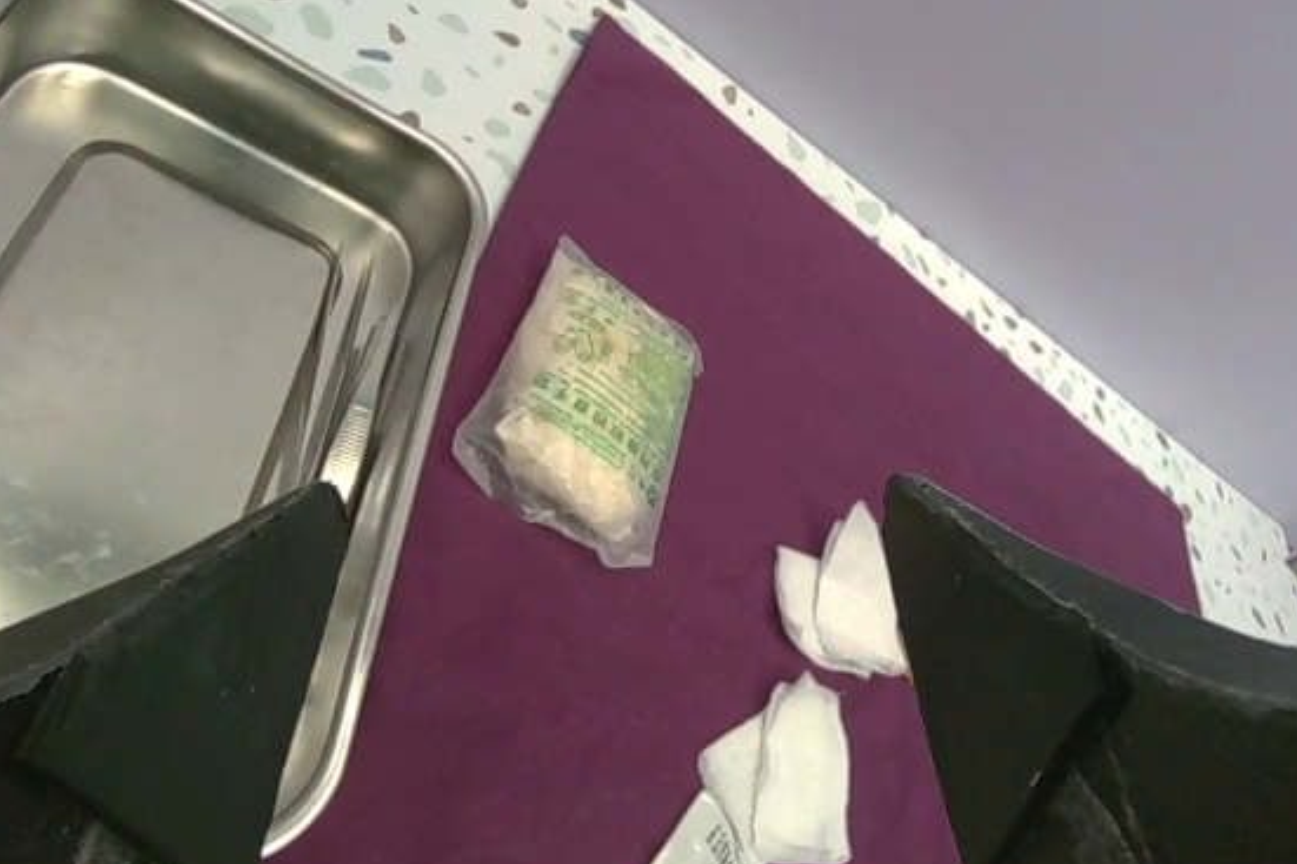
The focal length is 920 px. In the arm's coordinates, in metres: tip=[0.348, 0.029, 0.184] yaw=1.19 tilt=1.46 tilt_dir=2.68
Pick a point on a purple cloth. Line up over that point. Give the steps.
Purple cloth: at (547, 698)
Where the gripper would land: (270, 693)
Offset right in the image: about 0.092 m
Offset up in the image: about 0.011 m
Image right, in the arm's axes = (cos(yaw), sin(yaw)) = (cos(1.19), sin(1.19)) = (0.372, 0.928)
Image up, in the arm's axes = (-sin(yaw), cos(yaw)) = (-0.928, 0.372)
Move = offset right * image right + offset up * image up = 0.092 * (0.372, 0.928) + 0.011 * (-0.928, 0.372) = (0.024, 0.089) m
Target = tip + move = (0.348, 0.029) + (0.024, 0.089) = (0.372, 0.118) m
Distance to move = sqrt(0.024^2 + 0.089^2) = 0.092 m
Lined up before moving (within 0.02 m)? 0.092 >= 0.02, so no
